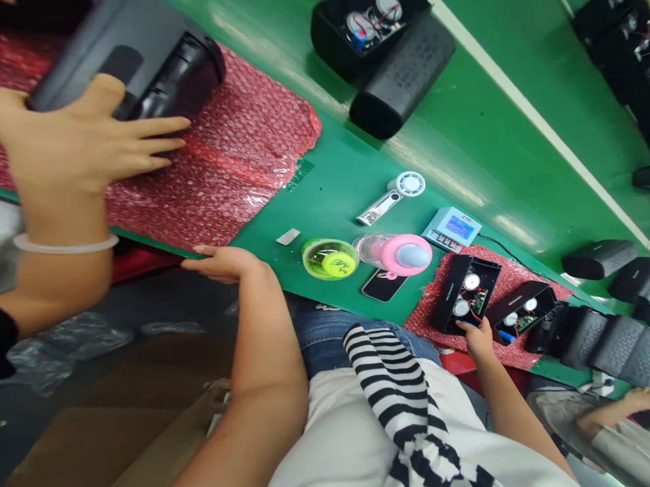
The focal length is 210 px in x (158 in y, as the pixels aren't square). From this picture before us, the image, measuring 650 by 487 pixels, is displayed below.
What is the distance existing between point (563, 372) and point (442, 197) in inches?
38.30

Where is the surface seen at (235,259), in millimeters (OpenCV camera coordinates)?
(-124, 33, 354)

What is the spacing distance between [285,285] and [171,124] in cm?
32.2

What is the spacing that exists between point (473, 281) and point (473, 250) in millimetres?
104

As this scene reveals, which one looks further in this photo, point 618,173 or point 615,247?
point 618,173

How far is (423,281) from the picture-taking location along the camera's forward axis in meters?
0.450

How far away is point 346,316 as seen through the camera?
1.357 ft

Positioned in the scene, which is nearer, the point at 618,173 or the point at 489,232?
the point at 489,232

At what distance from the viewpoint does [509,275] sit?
488mm

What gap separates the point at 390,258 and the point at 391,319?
27.5 centimetres

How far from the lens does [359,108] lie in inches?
14.81

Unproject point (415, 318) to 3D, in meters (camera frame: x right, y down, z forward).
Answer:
(0.209, 0.232, 0.456)

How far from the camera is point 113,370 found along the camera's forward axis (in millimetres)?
1426

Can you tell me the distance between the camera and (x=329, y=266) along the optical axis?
209 mm

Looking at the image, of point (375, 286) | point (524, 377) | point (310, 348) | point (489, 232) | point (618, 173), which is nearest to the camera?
point (310, 348)

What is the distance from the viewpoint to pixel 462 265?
16.03 inches

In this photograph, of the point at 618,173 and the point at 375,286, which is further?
the point at 618,173

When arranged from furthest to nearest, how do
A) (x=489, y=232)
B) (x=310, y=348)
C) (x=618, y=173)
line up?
(x=618, y=173), (x=489, y=232), (x=310, y=348)

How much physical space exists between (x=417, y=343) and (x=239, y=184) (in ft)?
1.625

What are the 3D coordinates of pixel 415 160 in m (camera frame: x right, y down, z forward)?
(0.196, -0.241, 0.440)

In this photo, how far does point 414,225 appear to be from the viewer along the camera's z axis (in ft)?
1.440

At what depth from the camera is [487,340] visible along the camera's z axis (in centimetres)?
35.5

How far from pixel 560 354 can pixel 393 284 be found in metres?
0.685
